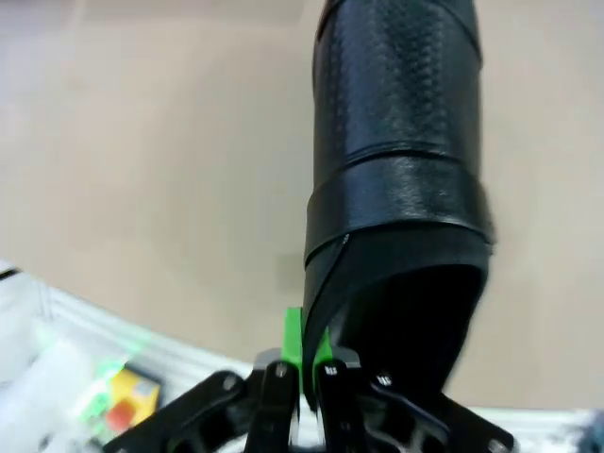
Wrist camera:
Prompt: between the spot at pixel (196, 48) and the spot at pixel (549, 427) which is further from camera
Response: The spot at pixel (549, 427).

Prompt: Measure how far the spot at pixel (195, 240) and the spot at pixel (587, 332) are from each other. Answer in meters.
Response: 0.361 meters.

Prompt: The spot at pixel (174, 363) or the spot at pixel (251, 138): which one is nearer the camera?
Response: The spot at pixel (251, 138).

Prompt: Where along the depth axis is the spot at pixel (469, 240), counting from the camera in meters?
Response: 0.094 meters.

